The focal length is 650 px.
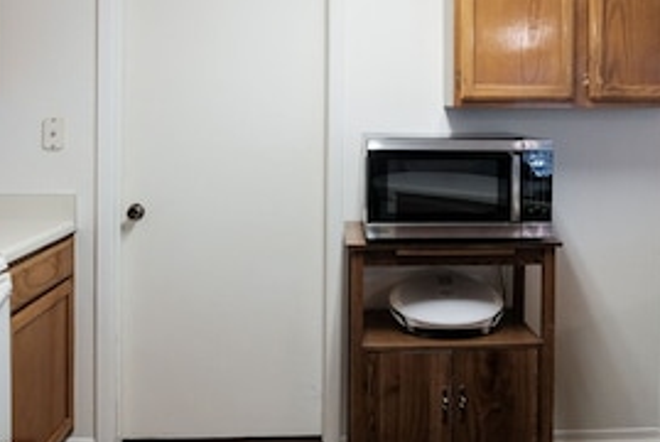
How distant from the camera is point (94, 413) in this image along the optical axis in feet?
8.68

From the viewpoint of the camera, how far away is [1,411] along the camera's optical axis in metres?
1.97

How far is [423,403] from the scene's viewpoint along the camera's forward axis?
2173mm

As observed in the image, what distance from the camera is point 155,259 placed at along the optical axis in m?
2.63

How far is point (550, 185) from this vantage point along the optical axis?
2.09 meters

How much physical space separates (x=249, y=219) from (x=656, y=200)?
1577 millimetres

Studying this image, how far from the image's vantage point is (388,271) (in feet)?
8.29

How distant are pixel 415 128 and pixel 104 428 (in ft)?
5.25

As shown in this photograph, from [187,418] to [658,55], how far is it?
7.24 feet

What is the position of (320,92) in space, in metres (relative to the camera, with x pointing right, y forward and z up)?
(-0.03, 2.48, 0.51)

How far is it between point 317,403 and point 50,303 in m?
1.05

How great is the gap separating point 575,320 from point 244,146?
4.77 ft

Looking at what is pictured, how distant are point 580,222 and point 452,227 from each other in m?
0.63

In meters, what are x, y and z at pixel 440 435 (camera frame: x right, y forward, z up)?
(0.37, 2.19, -0.66)

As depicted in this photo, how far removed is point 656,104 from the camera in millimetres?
2057

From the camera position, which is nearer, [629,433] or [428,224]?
[428,224]

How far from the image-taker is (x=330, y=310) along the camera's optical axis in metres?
2.59

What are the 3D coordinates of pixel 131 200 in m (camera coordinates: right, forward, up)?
(-0.75, 2.59, 0.10)

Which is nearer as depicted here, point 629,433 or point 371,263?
point 371,263

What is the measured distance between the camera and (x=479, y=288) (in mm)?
2321
